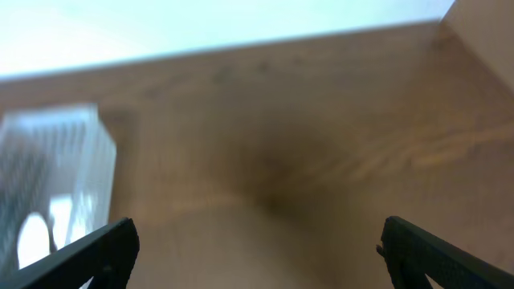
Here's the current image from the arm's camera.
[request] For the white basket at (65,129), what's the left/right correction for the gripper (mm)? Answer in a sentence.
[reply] The arm's lateral step to align the jaws with the white basket at (65,129) is 275 mm left.
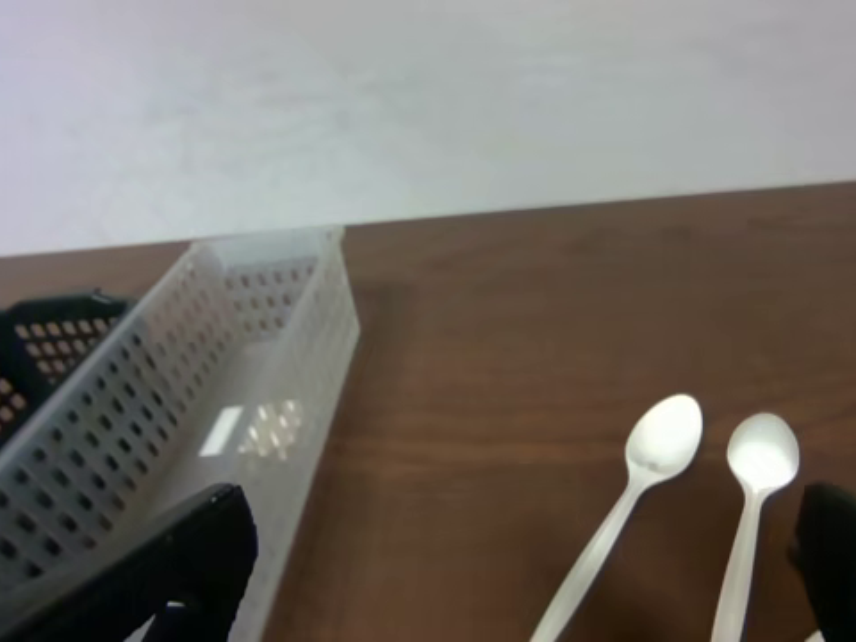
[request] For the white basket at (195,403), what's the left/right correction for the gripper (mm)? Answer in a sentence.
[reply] The arm's lateral step to align the jaws with the white basket at (195,403) is 226 mm left.
